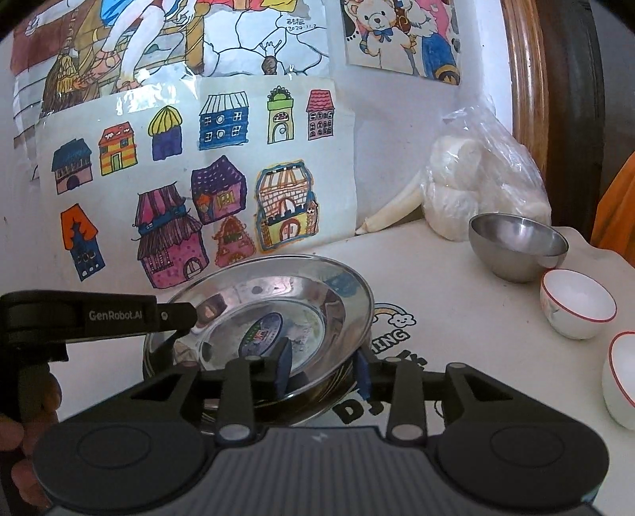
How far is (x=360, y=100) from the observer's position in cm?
33.2

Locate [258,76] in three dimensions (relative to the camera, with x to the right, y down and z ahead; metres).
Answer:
(-0.068, -0.215, 0.260)

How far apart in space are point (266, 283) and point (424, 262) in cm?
19.9

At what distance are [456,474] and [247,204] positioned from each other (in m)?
0.321

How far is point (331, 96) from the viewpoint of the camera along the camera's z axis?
1.016 ft

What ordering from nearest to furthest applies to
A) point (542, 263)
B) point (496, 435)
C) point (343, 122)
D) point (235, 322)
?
point (496, 435) < point (235, 322) < point (542, 263) < point (343, 122)

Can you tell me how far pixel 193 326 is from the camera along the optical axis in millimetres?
180

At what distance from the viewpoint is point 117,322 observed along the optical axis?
10.8 centimetres

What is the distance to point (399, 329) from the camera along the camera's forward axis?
0.240 m

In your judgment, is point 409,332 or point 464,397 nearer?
point 464,397

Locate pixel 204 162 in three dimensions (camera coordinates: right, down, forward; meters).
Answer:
(-0.121, -0.118, 0.273)

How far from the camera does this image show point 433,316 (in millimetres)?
250

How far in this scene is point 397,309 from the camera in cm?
26.4

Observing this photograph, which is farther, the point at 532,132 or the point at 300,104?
the point at 532,132

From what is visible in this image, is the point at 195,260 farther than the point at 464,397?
Yes

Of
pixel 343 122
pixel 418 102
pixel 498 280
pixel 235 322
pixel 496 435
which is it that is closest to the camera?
pixel 496 435

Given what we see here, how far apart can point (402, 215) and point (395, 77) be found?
207mm

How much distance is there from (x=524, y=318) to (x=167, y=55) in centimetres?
43.5

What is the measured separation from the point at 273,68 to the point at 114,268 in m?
0.281

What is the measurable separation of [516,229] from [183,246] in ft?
1.307

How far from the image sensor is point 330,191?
366 mm

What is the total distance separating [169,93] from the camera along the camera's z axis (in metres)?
0.223

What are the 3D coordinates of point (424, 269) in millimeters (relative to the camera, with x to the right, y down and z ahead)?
(118, -7, 321)
